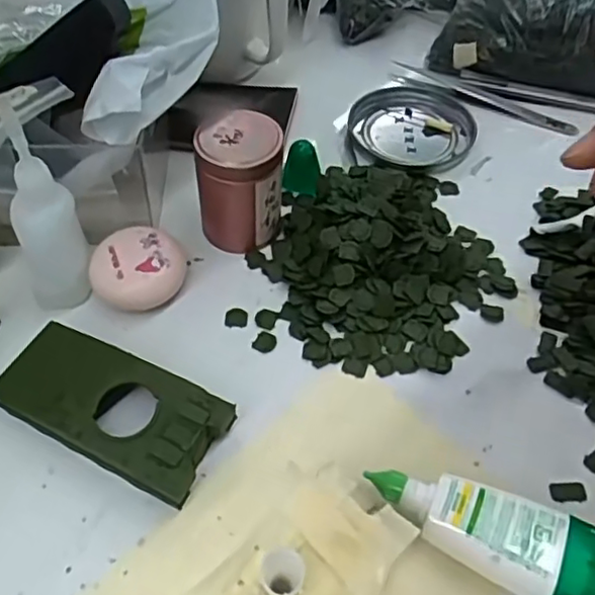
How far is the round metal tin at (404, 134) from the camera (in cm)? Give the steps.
Endpoints: (348, 116), (476, 139)
Real span: about 8.5 cm
Span in the image = sqrt((476 - 348)^2 + (139 - 116)^2) = 130 px
Focal length: about 650 px
Depth = focal length * real span / span in the image = 650 * 8.5 / 130 = 42.5 cm
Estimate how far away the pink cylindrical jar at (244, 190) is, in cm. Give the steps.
Endpoints: (238, 109), (238, 254)
Real span: about 7.7 cm
Span in the image = 254 - 109 = 145 px
Depth = focal length * real span / span in the image = 650 * 7.7 / 145 = 34.5 cm
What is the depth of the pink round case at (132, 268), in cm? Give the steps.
Endpoints: (88, 268), (187, 268)
Real span: about 5.1 cm
Span in the image = 187 - 88 = 99 px
Depth = focal length * real span / span in the image = 650 * 5.1 / 99 = 33.5 cm
